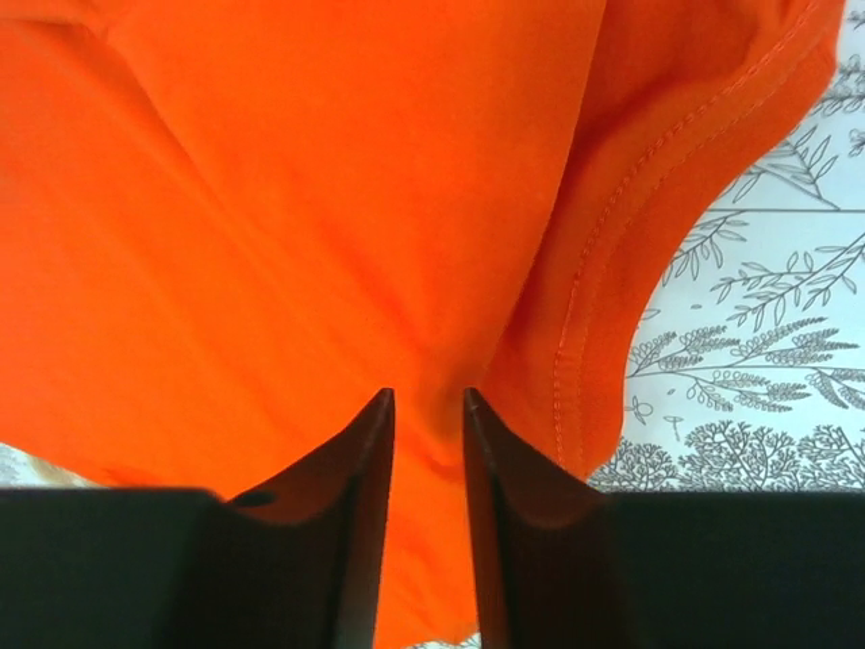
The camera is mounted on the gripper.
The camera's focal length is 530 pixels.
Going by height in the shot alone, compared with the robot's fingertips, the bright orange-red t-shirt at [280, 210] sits higher.
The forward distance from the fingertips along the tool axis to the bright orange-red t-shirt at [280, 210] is 82 mm.
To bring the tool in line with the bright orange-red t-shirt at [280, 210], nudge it left.
